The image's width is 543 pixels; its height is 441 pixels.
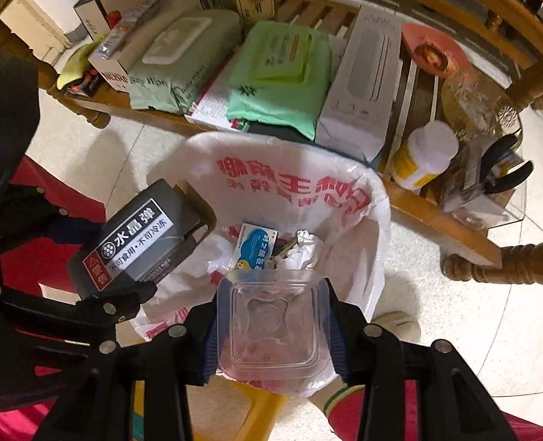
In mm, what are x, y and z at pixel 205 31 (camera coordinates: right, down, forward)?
(-85, -239, 231)

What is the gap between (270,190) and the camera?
11.99 inches

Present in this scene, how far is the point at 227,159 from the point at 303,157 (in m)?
0.09

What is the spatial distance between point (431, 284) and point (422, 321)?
0.248 ft

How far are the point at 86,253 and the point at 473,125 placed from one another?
393 millimetres

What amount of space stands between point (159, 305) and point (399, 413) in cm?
26.4

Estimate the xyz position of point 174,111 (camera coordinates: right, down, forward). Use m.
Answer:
(-0.126, -0.141, 0.275)

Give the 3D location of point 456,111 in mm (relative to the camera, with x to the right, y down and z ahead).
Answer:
(234, -141, 220)

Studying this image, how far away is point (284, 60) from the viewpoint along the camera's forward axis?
214 millimetres

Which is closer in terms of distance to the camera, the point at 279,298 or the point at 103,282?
the point at 279,298

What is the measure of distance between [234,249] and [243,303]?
30.9 cm

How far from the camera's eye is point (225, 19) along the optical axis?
9.42 inches

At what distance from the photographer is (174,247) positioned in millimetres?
140

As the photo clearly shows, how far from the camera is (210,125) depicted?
27.0 centimetres

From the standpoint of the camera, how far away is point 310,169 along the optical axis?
0.23 meters

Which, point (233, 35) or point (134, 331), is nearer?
point (233, 35)

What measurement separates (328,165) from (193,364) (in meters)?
0.20

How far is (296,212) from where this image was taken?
0.33 metres

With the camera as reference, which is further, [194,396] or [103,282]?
[194,396]

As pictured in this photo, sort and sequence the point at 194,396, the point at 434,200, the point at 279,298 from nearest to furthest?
the point at 279,298 → the point at 434,200 → the point at 194,396

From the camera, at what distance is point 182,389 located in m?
0.05

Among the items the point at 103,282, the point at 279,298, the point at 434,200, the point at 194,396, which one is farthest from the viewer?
the point at 194,396

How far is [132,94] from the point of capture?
0.26m
